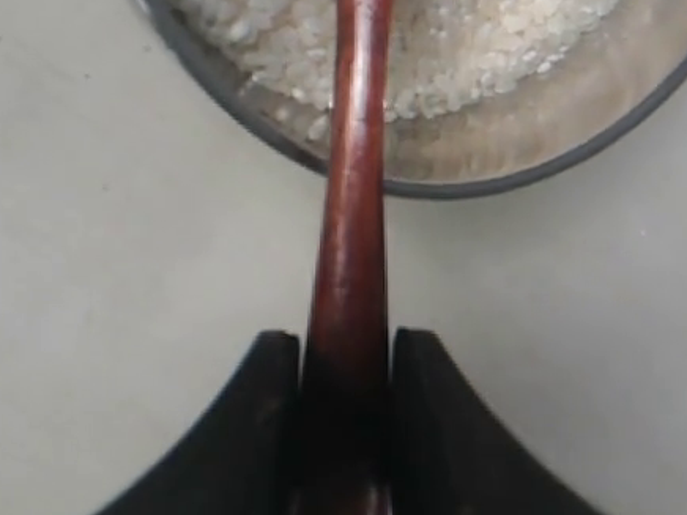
depth of the dark reddish-brown spoon at [352, 164] ... 0.10 meters
front-most of point [142, 273], the wide steel bowl at [514, 161] ... The wide steel bowl at [514, 161]
point [311, 71] depth estimate ... 0.14 meters
line length the dark reddish-brown spoon at [352, 164] to the wide steel bowl at [514, 161] ... 0.06 meters
point [566, 144] vs point [304, 512] closest ... Point [304, 512]
